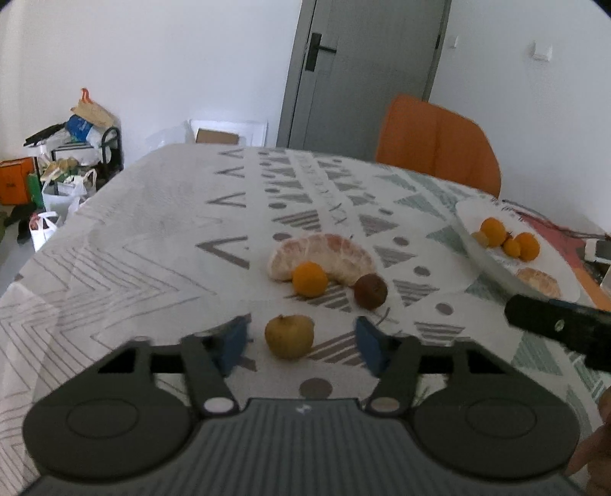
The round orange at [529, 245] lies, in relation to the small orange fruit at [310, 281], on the right side of it in the image.
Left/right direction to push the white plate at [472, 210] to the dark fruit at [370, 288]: left.
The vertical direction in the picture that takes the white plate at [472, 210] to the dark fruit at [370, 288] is down.
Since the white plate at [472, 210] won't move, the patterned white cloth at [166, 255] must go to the right in the image to meet it.
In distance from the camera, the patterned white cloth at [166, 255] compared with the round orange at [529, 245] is closer.
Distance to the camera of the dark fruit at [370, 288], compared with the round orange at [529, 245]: closer.
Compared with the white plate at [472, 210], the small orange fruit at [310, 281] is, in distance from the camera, closer.
